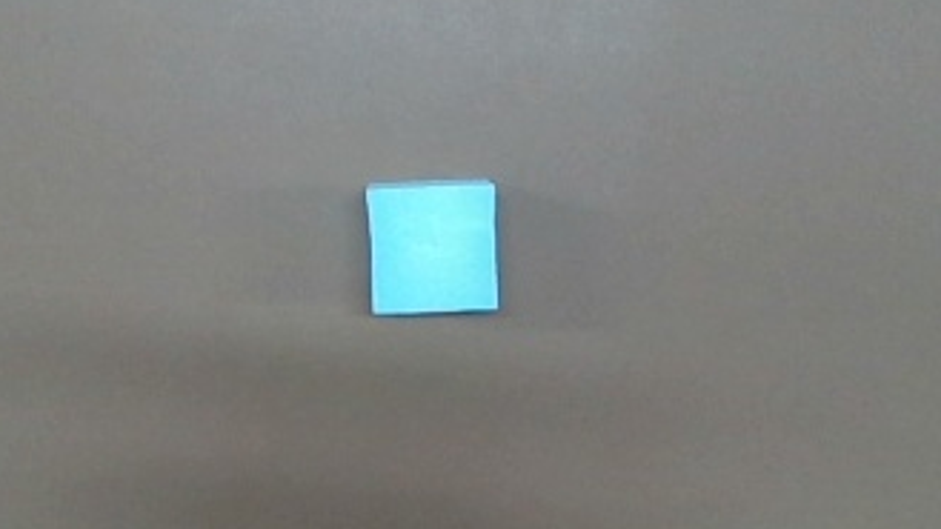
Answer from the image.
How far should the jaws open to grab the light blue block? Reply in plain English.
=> In reality, the light blue block is 5.9 centimeters wide.
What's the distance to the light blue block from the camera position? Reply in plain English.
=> The scene depth at the light blue block is 53.2 centimeters.
